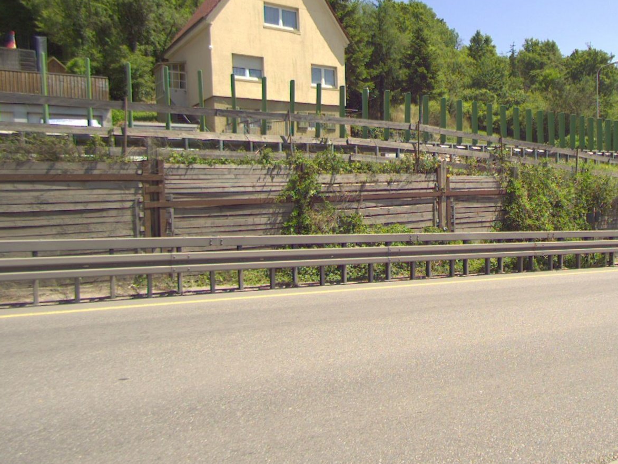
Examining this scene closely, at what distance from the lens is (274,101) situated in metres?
26.9

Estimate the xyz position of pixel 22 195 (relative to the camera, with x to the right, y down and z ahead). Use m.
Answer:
(-4.52, -0.58, 9.08)

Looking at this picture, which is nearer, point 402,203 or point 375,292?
point 375,292

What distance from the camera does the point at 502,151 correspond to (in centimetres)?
1320

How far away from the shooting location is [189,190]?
32.8 ft

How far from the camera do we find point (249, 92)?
26.2 m

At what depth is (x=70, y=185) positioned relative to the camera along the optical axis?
9316 mm

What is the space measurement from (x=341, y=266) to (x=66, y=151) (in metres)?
5.09

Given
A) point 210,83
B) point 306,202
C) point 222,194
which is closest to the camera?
point 222,194

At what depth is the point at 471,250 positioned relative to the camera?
36.0 ft

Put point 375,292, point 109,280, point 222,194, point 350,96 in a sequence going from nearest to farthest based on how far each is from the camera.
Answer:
point 375,292
point 109,280
point 222,194
point 350,96

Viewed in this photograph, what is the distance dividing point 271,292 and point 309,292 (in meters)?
0.61

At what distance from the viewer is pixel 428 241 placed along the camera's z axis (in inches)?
475

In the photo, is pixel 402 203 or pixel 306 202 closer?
pixel 306 202

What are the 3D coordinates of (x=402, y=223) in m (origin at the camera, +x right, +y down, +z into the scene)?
(2.16, -0.19, 11.77)

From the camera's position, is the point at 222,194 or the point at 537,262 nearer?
the point at 222,194

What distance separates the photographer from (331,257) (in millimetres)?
9758

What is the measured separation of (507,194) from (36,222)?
404 inches

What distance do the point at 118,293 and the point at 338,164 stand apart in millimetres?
4963

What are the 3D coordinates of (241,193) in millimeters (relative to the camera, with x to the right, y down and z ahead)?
(-1276, -714, 10353)

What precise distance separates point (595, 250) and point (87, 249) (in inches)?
506

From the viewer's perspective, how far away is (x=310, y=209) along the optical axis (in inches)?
427

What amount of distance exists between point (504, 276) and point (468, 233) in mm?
1320
